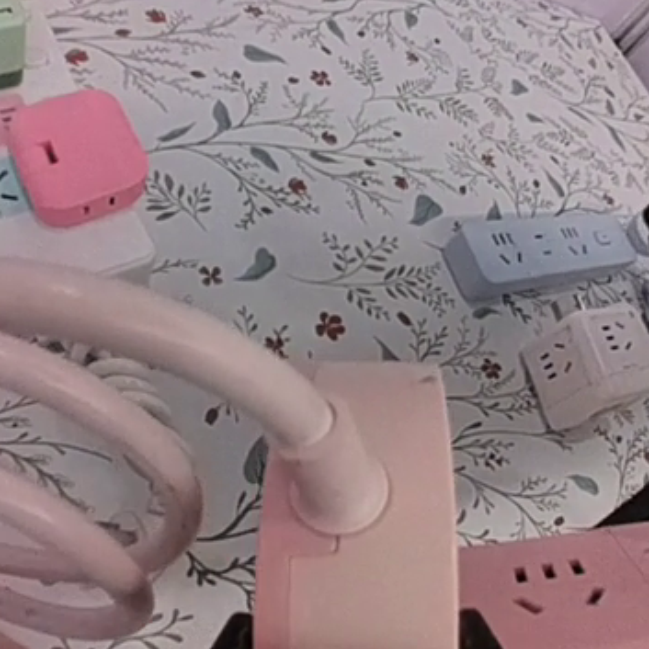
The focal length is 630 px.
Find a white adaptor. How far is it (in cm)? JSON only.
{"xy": [602, 361], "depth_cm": 33.6}
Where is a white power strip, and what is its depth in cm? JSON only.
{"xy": [111, 245], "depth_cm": 26.6}
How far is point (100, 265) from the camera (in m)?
0.259
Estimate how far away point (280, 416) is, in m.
0.064
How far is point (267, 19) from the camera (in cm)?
43.8
